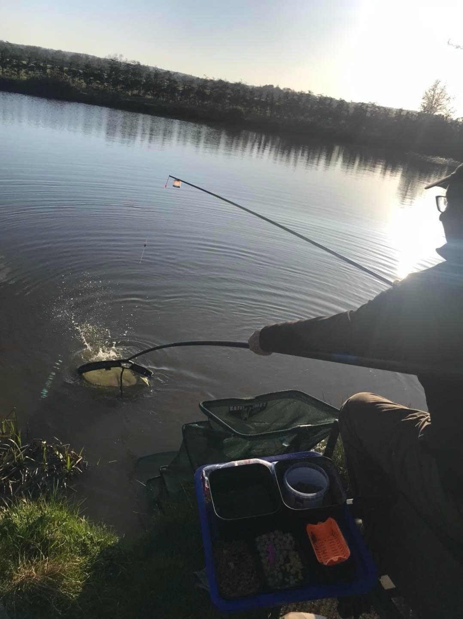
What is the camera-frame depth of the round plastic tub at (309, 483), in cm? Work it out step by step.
Edge pixels: (306, 462), (306, 509)
Real span across the view ≈ 22.7 cm
Span in the image = 509 − 462 = 47 px
Focal length ≈ 440 px
Depth = focal length × real span ÷ span in the image = 440 × 22.7 ÷ 47 = 212.5 cm
